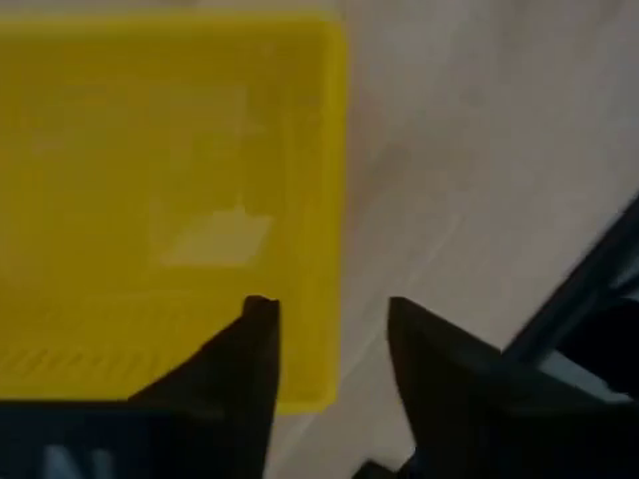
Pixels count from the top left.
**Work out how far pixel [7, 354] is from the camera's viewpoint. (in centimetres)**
15.5 cm

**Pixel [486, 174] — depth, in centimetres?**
19.5 cm

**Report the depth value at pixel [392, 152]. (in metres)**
0.188 m

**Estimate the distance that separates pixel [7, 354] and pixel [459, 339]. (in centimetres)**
16.3 cm

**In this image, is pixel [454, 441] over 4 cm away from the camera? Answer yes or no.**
Yes

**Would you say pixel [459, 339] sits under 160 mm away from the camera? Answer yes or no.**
Yes

